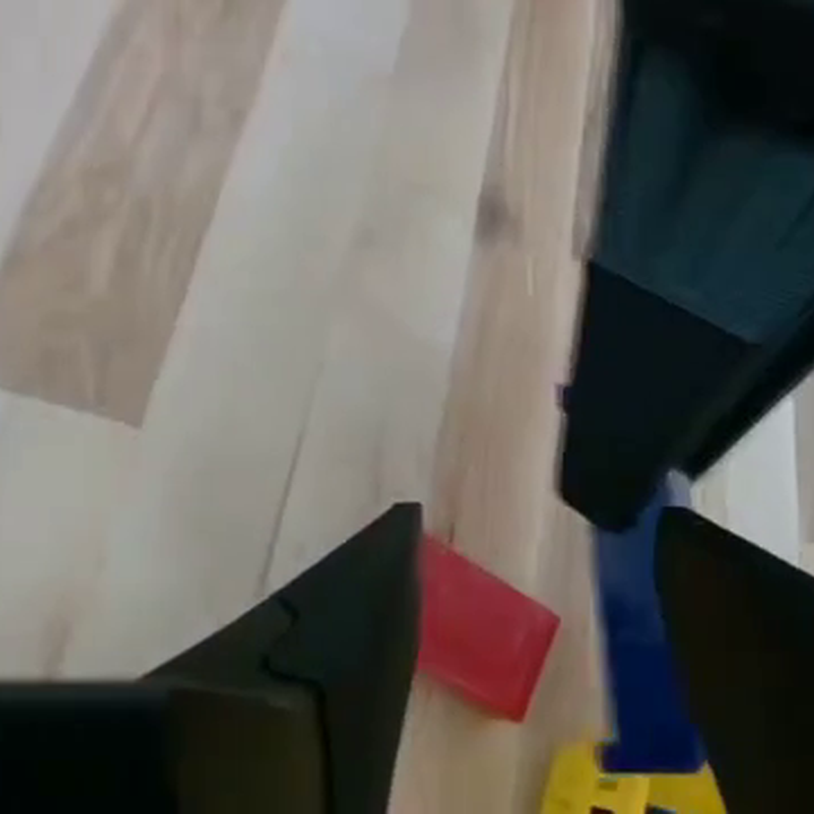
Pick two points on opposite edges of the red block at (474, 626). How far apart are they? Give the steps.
True size ≈ 3.4 cm
Edges: (441, 681), (503, 581)
Size in the image = sqrt((503 - 441)^2 + (681 - 581)^2) = 118 px
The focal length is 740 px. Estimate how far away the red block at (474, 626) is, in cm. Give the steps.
Depth = focal length * true size / size in the image = 740 * 3.4 / 118 = 21.3 cm
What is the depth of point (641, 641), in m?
0.121
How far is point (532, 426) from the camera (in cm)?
26.4
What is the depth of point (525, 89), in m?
0.314
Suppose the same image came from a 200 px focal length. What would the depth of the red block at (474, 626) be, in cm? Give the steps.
Depth = focal length * true size / size in the image = 200 * 3.4 / 118 = 5.8 cm
